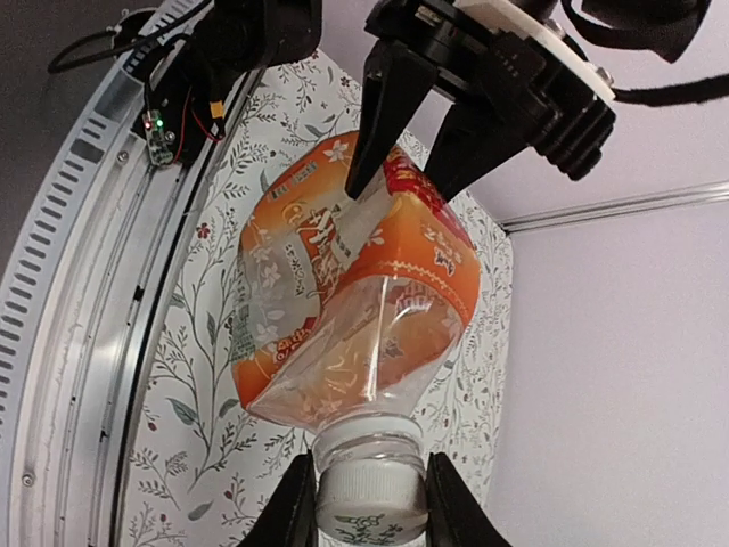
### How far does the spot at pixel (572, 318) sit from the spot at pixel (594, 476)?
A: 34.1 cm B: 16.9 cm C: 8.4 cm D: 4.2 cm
A

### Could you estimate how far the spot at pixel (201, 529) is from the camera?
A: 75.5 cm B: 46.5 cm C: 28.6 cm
C

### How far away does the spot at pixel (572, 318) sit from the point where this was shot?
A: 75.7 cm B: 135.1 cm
A

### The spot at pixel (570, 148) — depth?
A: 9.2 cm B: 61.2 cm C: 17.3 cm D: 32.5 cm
A

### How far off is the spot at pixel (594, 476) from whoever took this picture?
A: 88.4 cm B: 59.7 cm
B

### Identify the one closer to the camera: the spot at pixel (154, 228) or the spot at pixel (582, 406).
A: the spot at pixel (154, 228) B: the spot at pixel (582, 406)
A

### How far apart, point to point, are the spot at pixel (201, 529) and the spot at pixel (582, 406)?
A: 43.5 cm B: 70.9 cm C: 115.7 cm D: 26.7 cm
B

